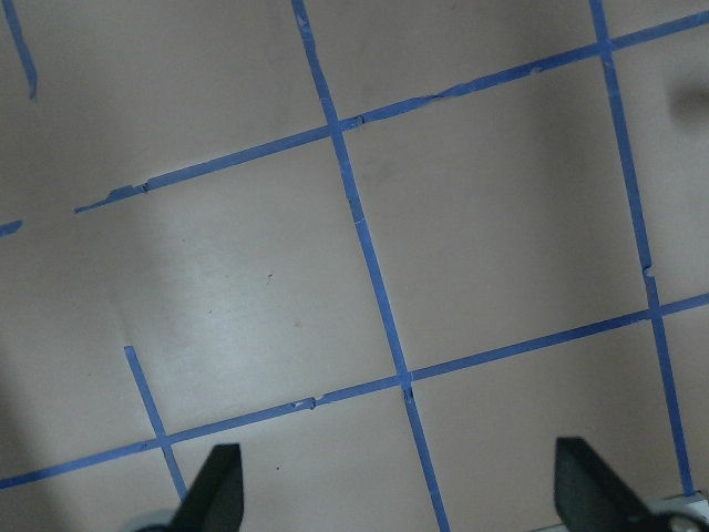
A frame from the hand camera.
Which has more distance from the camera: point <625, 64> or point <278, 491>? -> It's point <278, 491>.
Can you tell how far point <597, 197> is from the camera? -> Approximately 45.7 centimeters.
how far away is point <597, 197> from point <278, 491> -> That's roughly 41.7 centimeters.
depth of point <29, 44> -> Estimated at 44.6 centimeters.
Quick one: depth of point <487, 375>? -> Approximately 48.9 centimeters.
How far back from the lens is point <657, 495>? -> It's roughly 50.8 centimeters from the lens.
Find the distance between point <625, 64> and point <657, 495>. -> They're about 41.4 centimeters apart.
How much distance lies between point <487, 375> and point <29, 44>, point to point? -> I'd say 51.1 centimeters.
